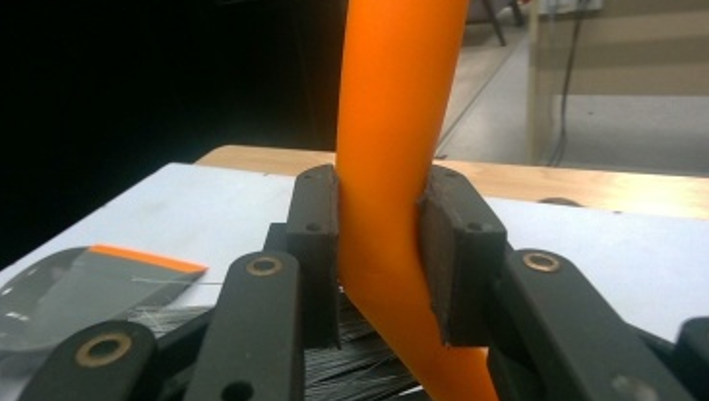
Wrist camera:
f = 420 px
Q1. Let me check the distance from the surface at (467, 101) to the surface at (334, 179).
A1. Roughly 251.2 centimeters.

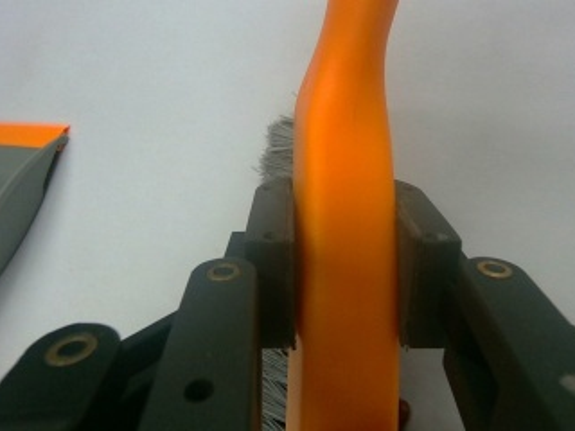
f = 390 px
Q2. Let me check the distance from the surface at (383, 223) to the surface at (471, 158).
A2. Roughly 6.1 centimeters.

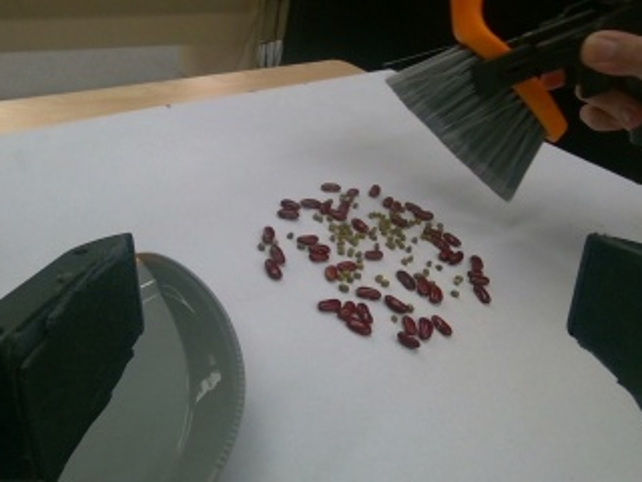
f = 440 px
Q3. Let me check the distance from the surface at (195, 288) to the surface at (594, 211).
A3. Roughly 41.6 centimeters.

